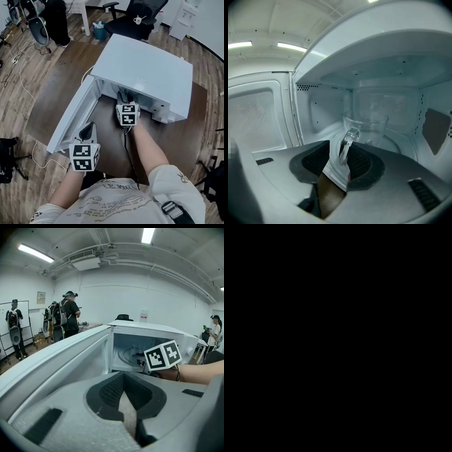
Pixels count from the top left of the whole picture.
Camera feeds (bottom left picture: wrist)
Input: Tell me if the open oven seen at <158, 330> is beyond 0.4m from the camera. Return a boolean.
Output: False
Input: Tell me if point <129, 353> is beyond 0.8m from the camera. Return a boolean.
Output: False
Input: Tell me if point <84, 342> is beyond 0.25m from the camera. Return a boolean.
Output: False
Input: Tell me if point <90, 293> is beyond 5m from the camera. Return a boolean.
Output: False
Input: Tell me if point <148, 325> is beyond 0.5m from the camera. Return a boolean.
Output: False
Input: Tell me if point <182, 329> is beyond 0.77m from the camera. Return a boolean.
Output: True
